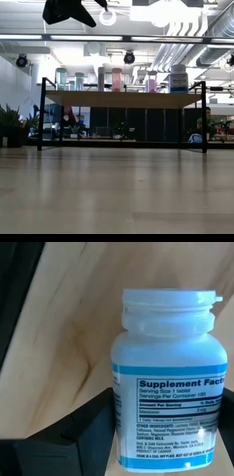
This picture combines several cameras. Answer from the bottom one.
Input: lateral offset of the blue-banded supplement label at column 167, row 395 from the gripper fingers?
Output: Left by 0.003 meters
